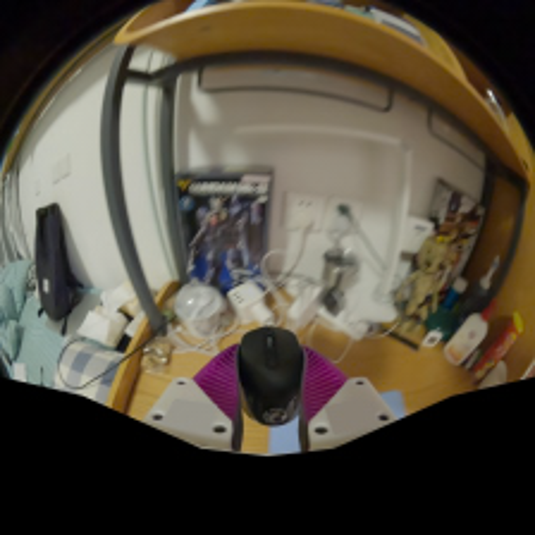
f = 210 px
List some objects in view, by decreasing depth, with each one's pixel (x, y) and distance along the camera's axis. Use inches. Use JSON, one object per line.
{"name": "white wall socket", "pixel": [299, 208], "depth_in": 17.9}
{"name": "white wall socket", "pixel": [357, 208], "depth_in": 17.5}
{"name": "white power adapter", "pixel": [247, 299], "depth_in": 17.4}
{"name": "white power adapter", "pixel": [306, 304], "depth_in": 16.1}
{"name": "Gundam model box", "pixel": [223, 211], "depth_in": 15.4}
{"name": "clear plastic container", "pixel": [199, 306], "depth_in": 15.2}

